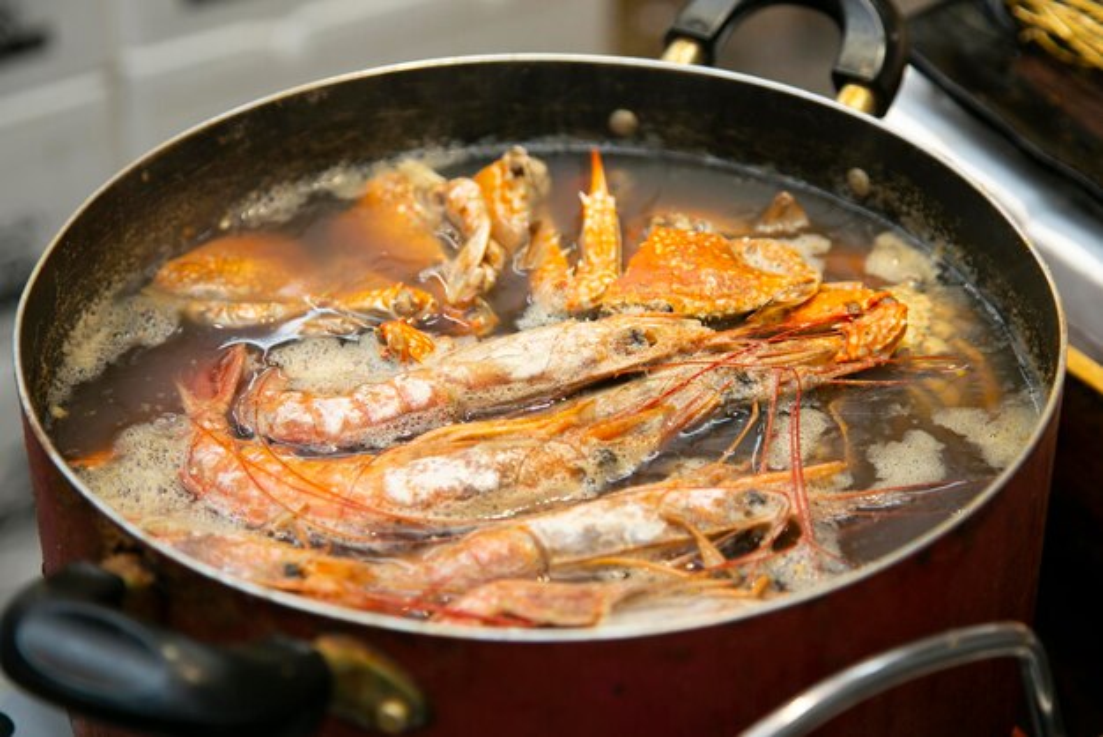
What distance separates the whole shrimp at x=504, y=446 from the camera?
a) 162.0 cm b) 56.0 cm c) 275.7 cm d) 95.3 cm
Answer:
b
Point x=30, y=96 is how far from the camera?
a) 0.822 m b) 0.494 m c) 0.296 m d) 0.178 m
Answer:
a
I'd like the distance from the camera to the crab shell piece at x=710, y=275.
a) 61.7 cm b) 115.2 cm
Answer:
a
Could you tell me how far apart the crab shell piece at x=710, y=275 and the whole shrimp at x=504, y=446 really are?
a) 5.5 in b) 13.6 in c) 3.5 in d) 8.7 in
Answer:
c
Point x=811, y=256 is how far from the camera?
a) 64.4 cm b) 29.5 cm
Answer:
a
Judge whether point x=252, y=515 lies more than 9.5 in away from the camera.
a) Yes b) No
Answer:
a
